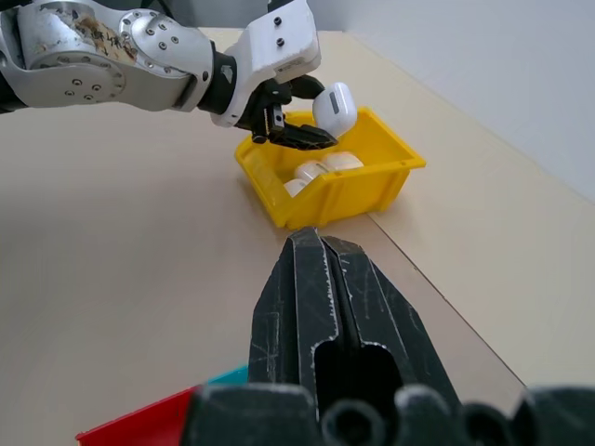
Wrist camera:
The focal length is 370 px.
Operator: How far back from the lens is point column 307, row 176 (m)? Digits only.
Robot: 0.423
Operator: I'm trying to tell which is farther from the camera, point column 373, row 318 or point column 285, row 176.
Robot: point column 285, row 176
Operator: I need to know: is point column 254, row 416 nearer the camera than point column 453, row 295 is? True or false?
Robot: True
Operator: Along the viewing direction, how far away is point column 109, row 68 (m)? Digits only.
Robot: 0.243
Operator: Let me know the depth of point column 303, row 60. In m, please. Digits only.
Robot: 0.276
